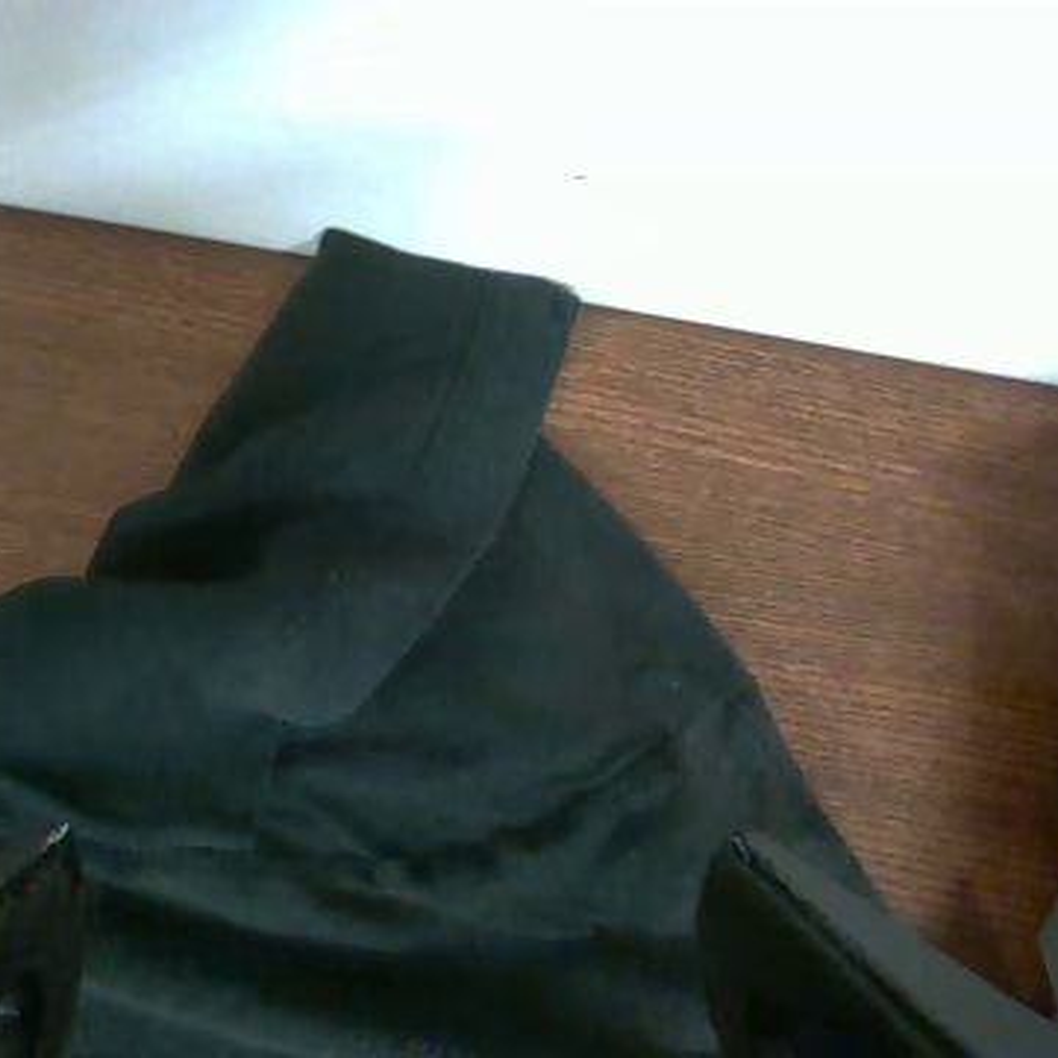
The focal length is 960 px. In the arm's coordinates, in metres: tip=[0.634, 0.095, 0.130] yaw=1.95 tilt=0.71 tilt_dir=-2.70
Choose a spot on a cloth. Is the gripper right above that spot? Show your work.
Cloth: pixel (377, 715)
Going straight down, the gripper lands at: (418, 832)
Error right in the picture ≈ -0.010 m
Error up in the picture ≈ 0.027 m
Picture right, in the arm's axes = (cos(yaw), sin(yaw)) = (cos(1.95), sin(1.95)) = (-0.370, 0.929)
Picture up, in the arm's axes = (-sin(yaw), cos(yaw)) = (-0.929, -0.370)
Move = error right × picture right + error up × picture up = -0.010 × (-0.370, 0.929) + 0.027 × (-0.929, -0.370) = (-0.021, -0.019) m
Goal = tip + move = (0.634, 0.095) + (-0.021, -0.019) = (0.613, 0.076) m
Distance to move = √((-0.021)² + (-0.019)²) = 0.028 m
Lined up (within 0.02 m)? 0.028 ≥ 0.02, so no
